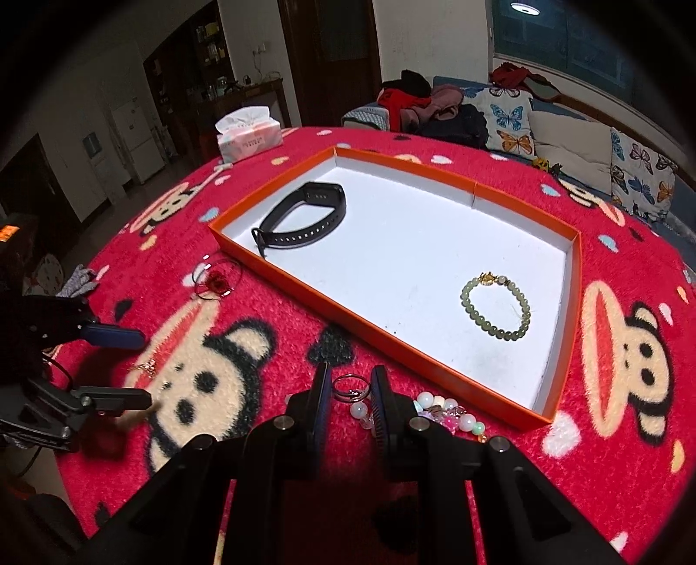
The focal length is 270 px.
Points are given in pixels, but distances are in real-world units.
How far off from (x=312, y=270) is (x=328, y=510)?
17.0 centimetres

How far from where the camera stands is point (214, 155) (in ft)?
7.144

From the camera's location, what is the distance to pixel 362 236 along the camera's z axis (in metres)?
0.231

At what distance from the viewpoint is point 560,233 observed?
190mm

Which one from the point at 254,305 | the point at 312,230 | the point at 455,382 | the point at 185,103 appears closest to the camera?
the point at 455,382

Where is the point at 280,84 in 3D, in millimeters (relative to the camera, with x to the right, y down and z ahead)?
(-641, -2024, 1837)

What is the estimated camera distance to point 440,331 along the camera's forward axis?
0.167 meters

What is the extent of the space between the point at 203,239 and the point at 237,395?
0.649ft

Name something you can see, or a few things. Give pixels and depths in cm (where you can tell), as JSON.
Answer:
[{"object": "beaded keychain", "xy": [444, 413], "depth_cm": 13.1}, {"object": "tissue pack", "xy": [248, 137], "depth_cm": 39.6}, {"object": "green bead bracelet", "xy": [496, 311]}]

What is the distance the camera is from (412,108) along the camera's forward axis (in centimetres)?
110.9

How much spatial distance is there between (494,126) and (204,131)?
248.4 cm

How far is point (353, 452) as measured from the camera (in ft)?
0.418

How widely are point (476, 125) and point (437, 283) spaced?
4.460ft

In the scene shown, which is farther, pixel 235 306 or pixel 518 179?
pixel 518 179

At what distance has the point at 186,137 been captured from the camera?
76.60 inches

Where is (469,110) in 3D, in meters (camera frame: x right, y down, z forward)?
(0.657, -1.041, 1.077)

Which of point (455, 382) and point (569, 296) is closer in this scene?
point (455, 382)

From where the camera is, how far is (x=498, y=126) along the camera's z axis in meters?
1.112
